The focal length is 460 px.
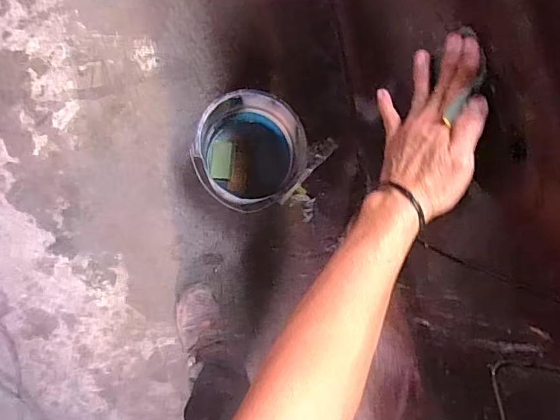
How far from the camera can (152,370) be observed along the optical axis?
1.15 meters

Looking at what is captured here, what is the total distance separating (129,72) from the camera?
1.18 meters

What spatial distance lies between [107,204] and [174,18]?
53.4 centimetres

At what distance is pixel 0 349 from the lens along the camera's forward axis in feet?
3.54

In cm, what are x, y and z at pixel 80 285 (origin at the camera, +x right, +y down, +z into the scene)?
(-49.7, 18.7, 112.9)

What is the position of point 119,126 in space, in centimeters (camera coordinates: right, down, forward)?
(-41.7, -21.7, 116.9)

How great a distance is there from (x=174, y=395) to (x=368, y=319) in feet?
3.05

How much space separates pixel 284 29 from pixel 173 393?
3.355ft

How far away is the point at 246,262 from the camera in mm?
1235

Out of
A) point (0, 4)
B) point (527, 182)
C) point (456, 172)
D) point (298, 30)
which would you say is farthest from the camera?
point (298, 30)

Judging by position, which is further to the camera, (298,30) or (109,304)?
(298,30)

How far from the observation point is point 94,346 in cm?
112.9

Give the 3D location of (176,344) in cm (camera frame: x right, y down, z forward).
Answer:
(-26.5, 34.0, 116.6)

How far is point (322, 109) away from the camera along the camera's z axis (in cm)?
129.3

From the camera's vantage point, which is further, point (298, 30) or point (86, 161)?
point (298, 30)

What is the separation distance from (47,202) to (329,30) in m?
0.88

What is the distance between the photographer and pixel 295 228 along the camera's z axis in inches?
49.37

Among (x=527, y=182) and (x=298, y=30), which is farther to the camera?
(x=298, y=30)

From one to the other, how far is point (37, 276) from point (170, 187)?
0.39m

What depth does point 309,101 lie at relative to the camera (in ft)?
4.24

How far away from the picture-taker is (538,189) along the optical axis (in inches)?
19.23

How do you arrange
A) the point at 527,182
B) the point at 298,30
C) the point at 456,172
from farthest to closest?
1. the point at 298,30
2. the point at 527,182
3. the point at 456,172

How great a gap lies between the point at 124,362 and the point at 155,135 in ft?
1.90
